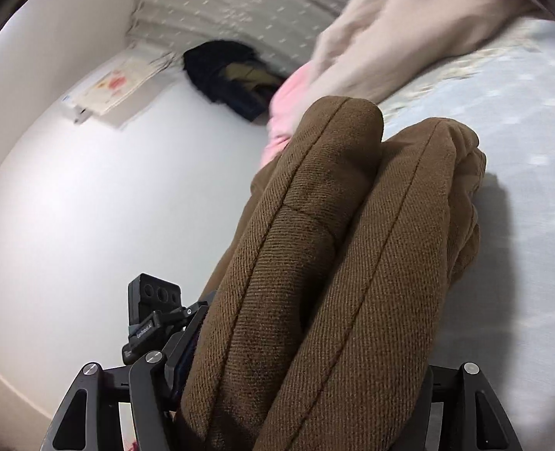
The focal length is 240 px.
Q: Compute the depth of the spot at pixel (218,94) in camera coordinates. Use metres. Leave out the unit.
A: 1.86
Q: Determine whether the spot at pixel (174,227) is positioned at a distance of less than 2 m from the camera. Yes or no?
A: Yes
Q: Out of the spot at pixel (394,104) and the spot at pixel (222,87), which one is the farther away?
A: spot at pixel (222,87)
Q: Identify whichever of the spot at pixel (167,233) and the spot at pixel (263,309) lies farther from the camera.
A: spot at pixel (167,233)
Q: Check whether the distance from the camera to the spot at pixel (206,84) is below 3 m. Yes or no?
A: Yes
